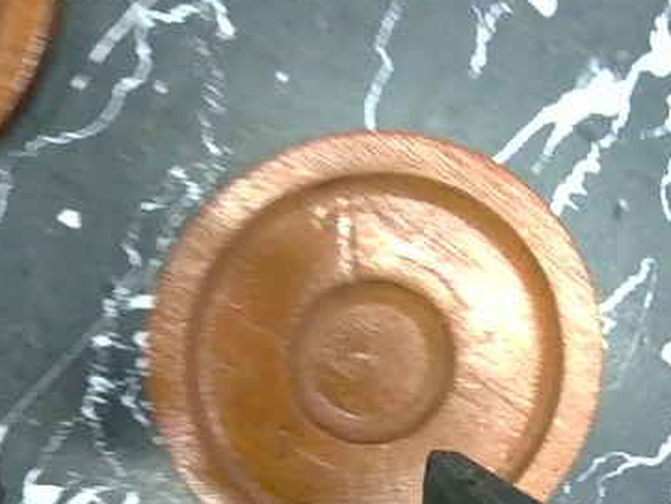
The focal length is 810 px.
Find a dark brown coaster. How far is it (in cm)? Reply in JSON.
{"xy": [380, 320], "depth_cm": 19.6}
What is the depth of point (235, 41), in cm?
19.6
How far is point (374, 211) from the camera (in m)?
0.19
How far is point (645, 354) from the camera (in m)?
0.20
